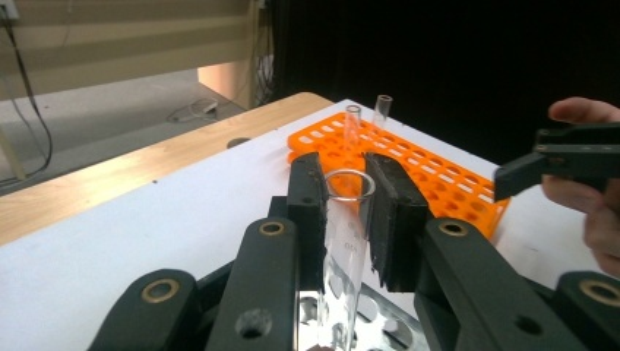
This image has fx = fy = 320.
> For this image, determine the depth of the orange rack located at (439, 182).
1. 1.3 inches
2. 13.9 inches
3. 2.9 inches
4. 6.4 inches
2.
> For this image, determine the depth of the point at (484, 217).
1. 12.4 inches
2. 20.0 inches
1.
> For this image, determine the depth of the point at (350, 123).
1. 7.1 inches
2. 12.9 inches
2.
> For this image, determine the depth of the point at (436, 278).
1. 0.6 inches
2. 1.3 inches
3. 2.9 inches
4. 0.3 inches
3.
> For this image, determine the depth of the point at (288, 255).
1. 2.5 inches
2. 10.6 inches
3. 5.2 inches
1.
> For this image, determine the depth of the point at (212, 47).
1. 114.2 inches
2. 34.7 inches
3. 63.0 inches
3.
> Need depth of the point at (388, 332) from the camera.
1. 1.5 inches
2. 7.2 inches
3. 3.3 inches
2.
